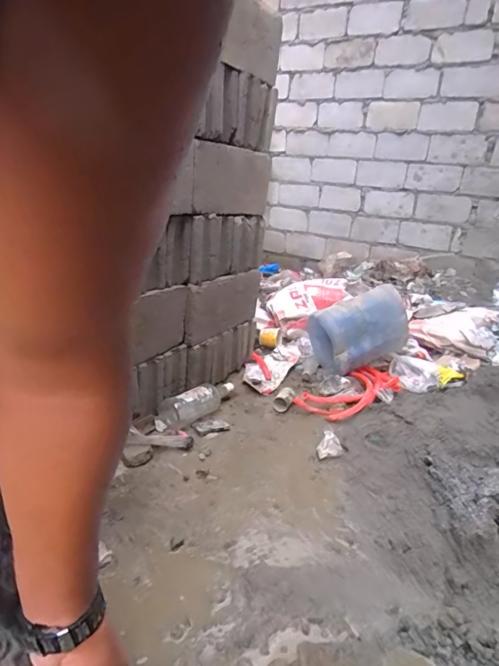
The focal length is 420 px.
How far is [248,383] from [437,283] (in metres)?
1.705

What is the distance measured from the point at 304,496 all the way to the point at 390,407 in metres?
0.487

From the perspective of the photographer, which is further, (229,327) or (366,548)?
(229,327)

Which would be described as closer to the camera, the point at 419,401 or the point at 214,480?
the point at 214,480

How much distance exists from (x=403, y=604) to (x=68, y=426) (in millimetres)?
719

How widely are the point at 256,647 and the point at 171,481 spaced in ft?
1.413

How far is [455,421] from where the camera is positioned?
3.913 ft

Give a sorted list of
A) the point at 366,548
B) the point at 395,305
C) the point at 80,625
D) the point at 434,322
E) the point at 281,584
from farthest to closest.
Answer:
the point at 434,322
the point at 395,305
the point at 366,548
the point at 281,584
the point at 80,625

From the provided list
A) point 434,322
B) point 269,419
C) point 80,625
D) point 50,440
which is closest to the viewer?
point 50,440

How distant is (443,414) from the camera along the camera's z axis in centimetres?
123.4

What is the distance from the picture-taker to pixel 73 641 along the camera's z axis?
35.7 centimetres

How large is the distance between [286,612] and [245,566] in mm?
116

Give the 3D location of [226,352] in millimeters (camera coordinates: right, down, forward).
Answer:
(-80, 68, 1460)

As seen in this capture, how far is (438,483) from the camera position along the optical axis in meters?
0.949

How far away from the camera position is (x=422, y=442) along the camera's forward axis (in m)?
1.076

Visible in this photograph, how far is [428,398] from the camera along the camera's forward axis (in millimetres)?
1377

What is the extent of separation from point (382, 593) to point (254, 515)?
11.77 inches

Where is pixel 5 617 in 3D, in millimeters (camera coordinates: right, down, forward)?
(-295, 345, 510)

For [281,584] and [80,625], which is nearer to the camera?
[80,625]

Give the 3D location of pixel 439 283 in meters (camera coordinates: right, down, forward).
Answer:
(1.186, -0.310, 2.619)

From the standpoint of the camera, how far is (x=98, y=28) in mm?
187

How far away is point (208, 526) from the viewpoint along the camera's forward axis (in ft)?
2.973

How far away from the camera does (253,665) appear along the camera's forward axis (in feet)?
2.109
